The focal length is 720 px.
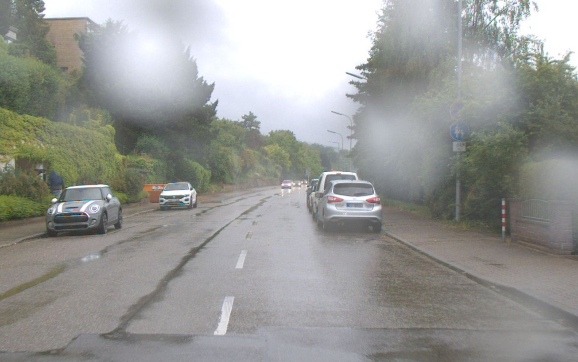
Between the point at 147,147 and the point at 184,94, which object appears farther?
the point at 184,94

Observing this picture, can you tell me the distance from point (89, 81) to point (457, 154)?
5006 cm

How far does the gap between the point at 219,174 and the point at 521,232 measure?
5578 cm

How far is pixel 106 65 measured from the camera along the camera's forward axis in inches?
2408

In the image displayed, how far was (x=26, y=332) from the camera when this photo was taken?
23.0ft

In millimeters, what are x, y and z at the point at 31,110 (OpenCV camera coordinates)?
(-11575, -3007, 31841)

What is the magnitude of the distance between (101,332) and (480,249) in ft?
34.0

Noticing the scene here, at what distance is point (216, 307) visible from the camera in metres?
8.65

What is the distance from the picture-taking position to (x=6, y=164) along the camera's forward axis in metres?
28.6

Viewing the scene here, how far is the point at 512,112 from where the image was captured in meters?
21.2

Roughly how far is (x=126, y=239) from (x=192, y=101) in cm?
4954

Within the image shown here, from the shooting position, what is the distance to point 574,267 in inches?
477

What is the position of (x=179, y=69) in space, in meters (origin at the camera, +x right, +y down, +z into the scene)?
(-10.01, -9.60, 64.75)

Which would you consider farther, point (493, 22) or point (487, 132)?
point (493, 22)

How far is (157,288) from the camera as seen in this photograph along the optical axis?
10.1m

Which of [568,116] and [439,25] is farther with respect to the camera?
[439,25]

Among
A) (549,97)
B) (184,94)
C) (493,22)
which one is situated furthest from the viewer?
(184,94)

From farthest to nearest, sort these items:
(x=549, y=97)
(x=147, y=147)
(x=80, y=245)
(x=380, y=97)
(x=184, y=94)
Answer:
(x=184, y=94) > (x=147, y=147) > (x=380, y=97) > (x=549, y=97) > (x=80, y=245)

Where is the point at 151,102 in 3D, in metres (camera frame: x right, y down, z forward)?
(-11.97, -6.48, 61.78)

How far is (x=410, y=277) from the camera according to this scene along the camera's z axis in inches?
454

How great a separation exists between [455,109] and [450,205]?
10.3 feet

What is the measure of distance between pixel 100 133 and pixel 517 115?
27.6 metres

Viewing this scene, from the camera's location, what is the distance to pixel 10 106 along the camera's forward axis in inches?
1153
